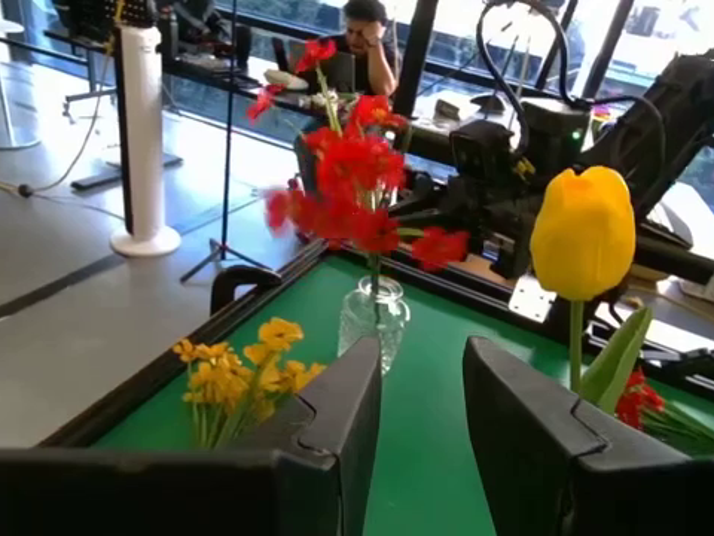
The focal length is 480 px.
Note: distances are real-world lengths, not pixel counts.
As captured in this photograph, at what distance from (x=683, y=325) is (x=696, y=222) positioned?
1.826 meters

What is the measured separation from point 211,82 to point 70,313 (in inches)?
41.37

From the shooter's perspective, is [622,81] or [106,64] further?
[106,64]

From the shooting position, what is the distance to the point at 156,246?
2.239 m

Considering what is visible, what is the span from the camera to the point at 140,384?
440mm

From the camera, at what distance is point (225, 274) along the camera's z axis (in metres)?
0.591

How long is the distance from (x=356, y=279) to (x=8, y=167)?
108.94 inches

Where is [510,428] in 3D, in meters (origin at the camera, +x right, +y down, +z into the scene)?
(0.026, 0.027, 0.080)

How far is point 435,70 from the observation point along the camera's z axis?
10.028 feet

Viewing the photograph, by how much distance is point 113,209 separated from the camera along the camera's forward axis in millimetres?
2501

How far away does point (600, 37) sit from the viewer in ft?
9.001

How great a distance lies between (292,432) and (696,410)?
59 millimetres

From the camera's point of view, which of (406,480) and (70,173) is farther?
(70,173)

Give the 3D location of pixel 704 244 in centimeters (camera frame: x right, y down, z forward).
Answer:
(67.9, -4.5, 90.1)

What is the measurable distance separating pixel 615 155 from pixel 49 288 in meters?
2.028

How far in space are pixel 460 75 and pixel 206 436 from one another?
322.0 cm

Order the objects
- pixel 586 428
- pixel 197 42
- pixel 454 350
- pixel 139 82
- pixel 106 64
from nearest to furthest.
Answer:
pixel 586 428 < pixel 454 350 < pixel 139 82 < pixel 197 42 < pixel 106 64

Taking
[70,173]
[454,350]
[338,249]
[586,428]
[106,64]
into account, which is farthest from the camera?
[106,64]

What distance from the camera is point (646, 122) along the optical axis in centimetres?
46.3

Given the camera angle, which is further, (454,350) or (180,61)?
(180,61)

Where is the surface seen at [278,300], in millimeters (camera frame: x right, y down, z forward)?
(-98, 41, 613)

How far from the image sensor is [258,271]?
0.597m

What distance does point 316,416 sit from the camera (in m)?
0.072
